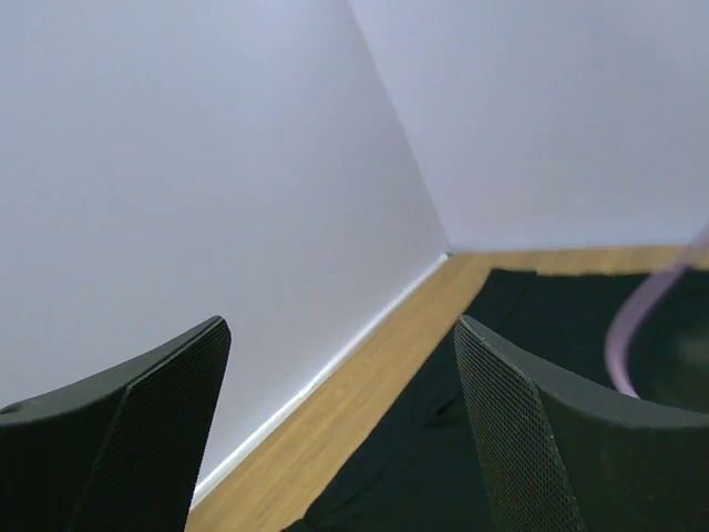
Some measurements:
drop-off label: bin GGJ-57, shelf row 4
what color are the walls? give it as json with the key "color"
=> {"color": "white"}
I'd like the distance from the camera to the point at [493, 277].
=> ~93.9 cm
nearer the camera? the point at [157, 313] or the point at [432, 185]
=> the point at [157, 313]
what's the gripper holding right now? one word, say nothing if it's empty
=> nothing
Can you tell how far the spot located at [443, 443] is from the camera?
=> ~59.9 cm
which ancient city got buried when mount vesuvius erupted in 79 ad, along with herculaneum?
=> pompeii
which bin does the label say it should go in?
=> bin GGJ-57
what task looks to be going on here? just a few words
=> maybe handling or folding fabric
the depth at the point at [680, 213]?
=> ~74.5 cm
